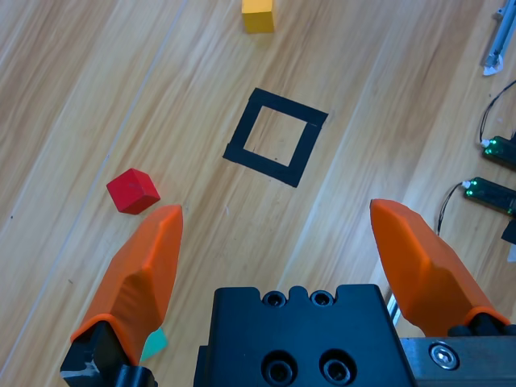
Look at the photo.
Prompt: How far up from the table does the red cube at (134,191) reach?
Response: around 1.7 in

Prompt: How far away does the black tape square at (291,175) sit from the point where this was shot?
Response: around 15.4 in

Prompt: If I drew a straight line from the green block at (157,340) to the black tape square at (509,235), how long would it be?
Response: around 16.3 in

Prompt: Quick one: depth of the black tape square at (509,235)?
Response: around 13.4 in

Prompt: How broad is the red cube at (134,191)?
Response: around 2.0 in

